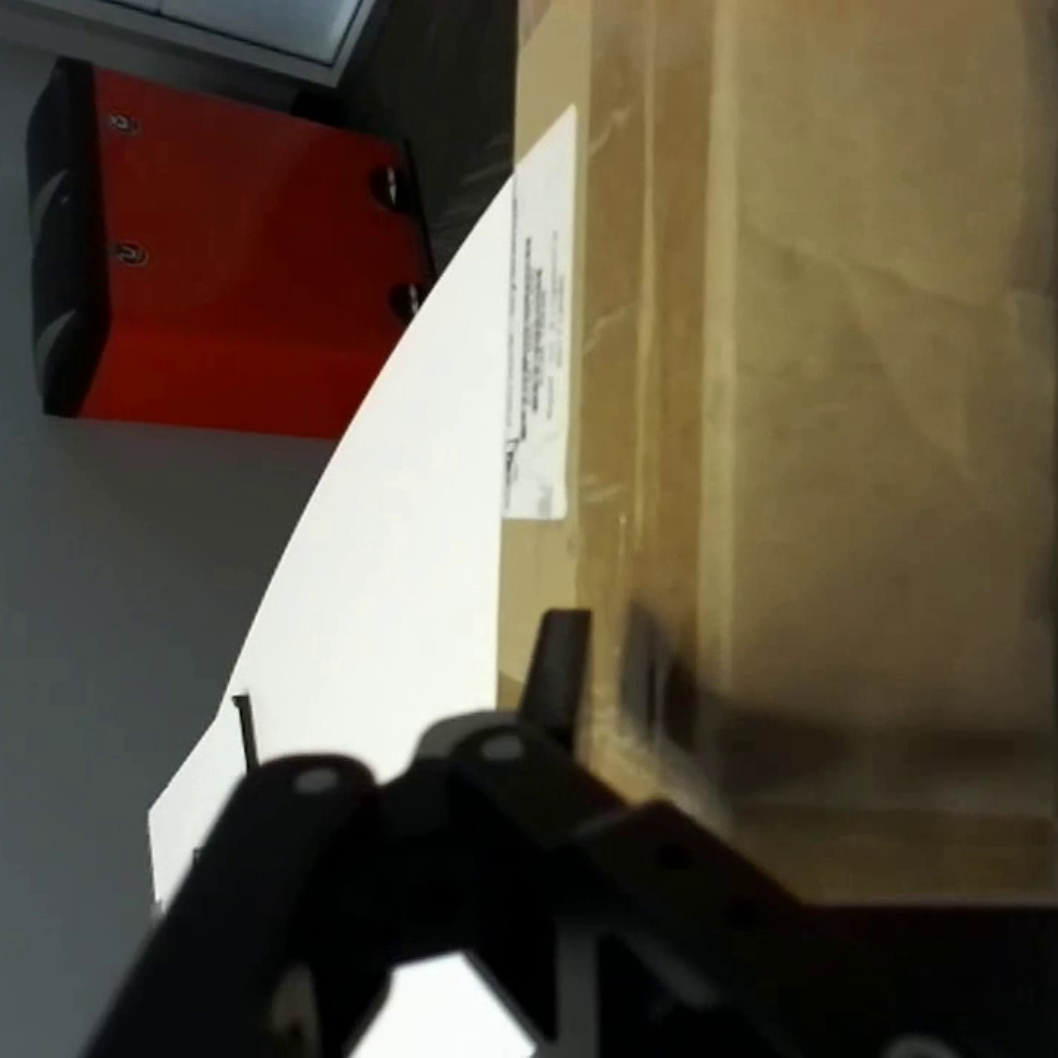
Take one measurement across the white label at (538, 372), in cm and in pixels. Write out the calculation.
Actual size: about 7.7 cm
Edge pixels: (535, 519), (545, 133)
Size in the image = sqrt((545 - 535)^2 + (519 - 133)^2) = 386 px
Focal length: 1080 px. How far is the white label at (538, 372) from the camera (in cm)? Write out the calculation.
Depth = focal length * actual size / size in the image = 1080 * 7.7 / 386 = 21.5 cm
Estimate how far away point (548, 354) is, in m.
0.210
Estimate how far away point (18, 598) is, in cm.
177.5
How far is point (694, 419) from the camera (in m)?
0.142
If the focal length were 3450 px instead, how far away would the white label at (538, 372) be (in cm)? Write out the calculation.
Depth = focal length * actual size / size in the image = 3450 * 7.7 / 386 = 68.8 cm
